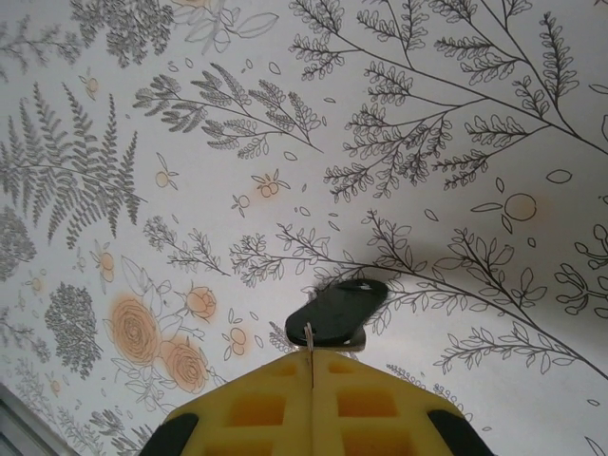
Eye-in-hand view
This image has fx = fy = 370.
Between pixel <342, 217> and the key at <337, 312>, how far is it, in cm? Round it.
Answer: It's about 4 cm.
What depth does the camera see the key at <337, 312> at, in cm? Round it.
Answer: I'd say 12 cm.
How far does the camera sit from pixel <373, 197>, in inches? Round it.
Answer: The depth is 6 in.
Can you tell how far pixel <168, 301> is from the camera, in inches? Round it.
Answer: Around 8 in.
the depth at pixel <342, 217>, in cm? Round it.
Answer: About 15 cm from the camera.
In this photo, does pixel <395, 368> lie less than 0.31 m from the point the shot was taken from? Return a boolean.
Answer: True
